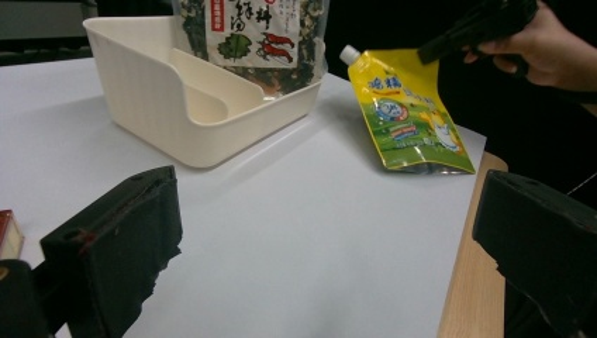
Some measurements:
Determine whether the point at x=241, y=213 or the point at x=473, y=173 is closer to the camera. The point at x=241, y=213
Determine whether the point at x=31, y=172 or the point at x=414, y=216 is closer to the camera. The point at x=31, y=172
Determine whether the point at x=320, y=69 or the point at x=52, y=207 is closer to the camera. The point at x=52, y=207
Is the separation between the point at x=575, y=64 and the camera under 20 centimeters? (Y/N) N
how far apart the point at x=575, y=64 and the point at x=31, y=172 55.9 centimeters
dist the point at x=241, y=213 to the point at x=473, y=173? 30.0 centimeters
